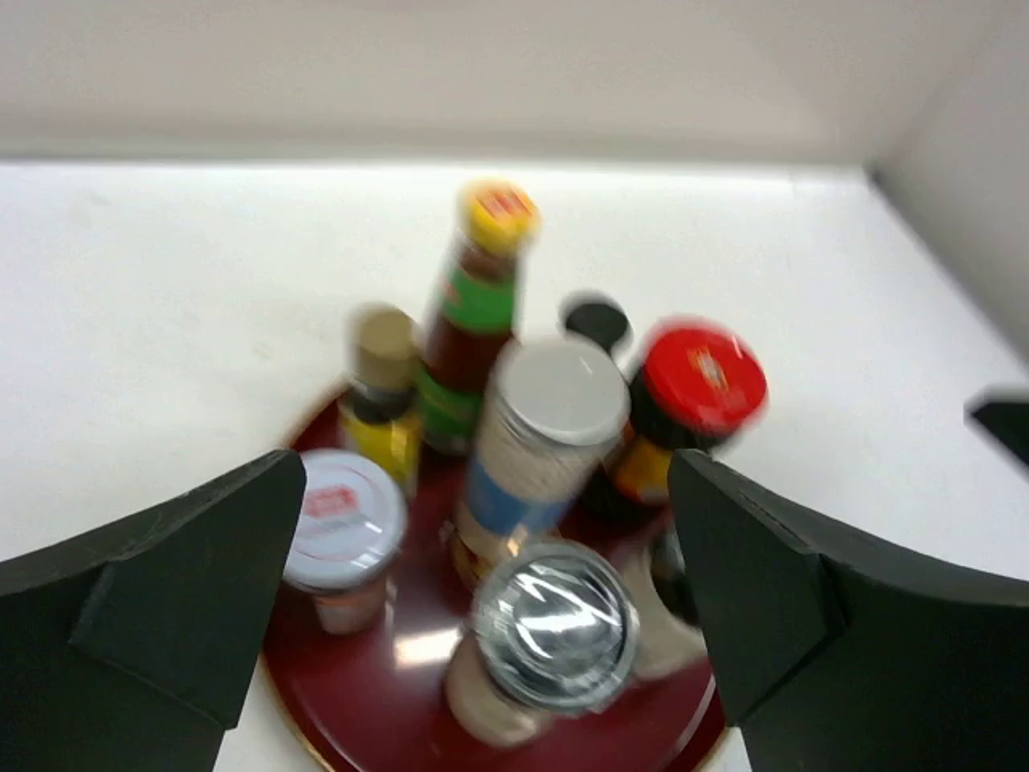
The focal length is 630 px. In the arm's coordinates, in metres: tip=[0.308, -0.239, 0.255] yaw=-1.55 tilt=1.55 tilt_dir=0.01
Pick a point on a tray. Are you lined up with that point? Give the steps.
Tray: pixel (362, 700)
Where the gripper would land if lowered vertically: (393, 696)
Gap right in the image: about -0.016 m
Gap up in the image: about -0.003 m
Image right, in the arm's axes = (cos(yaw), sin(yaw)) = (cos(-1.55), sin(-1.55)) = (0.021, -1.000)
Image up, in the arm's axes = (-sin(yaw), cos(yaw)) = (1.000, 0.021)
Move = gap right * image right + gap up * image up = -0.016 * (0.021, -1.000) + (-0.003) * (1.000, 0.021) = (-0.003, 0.016) m
Goal = tip + move = (0.308, -0.239) + (-0.003, 0.016) = (0.305, -0.223) m
Length of the move = sqrt((-0.003)^2 + 0.016^2) = 0.016 m
Lined up (within 0.02 m)? 0.016 < 0.02, so yes
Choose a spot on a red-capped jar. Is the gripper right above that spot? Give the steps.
Red-capped jar: pixel (698, 386)
Where the gripper would land if lowered vertically: (393, 696)
Gap right in the image: about 0.123 m
Gap up in the image: about 0.115 m
Image right, in the arm's axes = (cos(yaw), sin(yaw)) = (cos(-1.55), sin(-1.55)) = (0.021, -1.000)
Image up, in the arm's axes = (-sin(yaw), cos(yaw)) = (1.000, 0.021)
Move = gap right * image right + gap up * image up = 0.123 * (0.021, -1.000) + 0.115 * (1.000, 0.021) = (0.118, -0.121) m
Goal = tip + move = (0.308, -0.239) + (0.118, -0.121) = (0.426, -0.360) m
Length of the move = sqrt(0.118^2 + (-0.121)^2) = 0.169 m
Lined up (within 0.02 m)? 0.169 >= 0.02, so no
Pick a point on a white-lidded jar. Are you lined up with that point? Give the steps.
White-lidded jar: pixel (351, 523)
Where the gripper would land if lowered vertically: (393, 696)
Gap right in the image: about -0.033 m
Gap up in the image: about 0.049 m
Image right, in the arm's axes = (cos(yaw), sin(yaw)) = (cos(-1.55), sin(-1.55)) = (0.021, -1.000)
Image up, in the arm's axes = (-sin(yaw), cos(yaw)) = (1.000, 0.021)
Move = gap right * image right + gap up * image up = -0.033 * (0.021, -1.000) + 0.049 * (1.000, 0.021) = (0.048, 0.034) m
Goal = tip + move = (0.308, -0.239) + (0.048, 0.034) = (0.356, -0.205) m
Length of the move = sqrt(0.048^2 + 0.034^2) = 0.059 m
Lined up (within 0.02 m)? 0.059 >= 0.02, so no
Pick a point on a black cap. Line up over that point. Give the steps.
Black cap: pixel (595, 317)
Where the gripper would land if lowered vertically: (393, 696)
Gap right in the image: about 0.087 m
Gap up in the image: about 0.181 m
Image right, in the arm's axes = (cos(yaw), sin(yaw)) = (cos(-1.55), sin(-1.55)) = (0.021, -1.000)
Image up, in the arm's axes = (-sin(yaw), cos(yaw)) = (1.000, 0.021)
Move = gap right * image right + gap up * image up = 0.087 * (0.021, -1.000) + 0.181 * (1.000, 0.021) = (0.183, -0.083) m
Goal = tip + move = (0.308, -0.239) + (0.183, -0.083) = (0.491, -0.322) m
Length of the move = sqrt(0.183^2 + (-0.083)^2) = 0.201 m
Lined up already (within 0.02 m)? 0.201 >= 0.02, so no
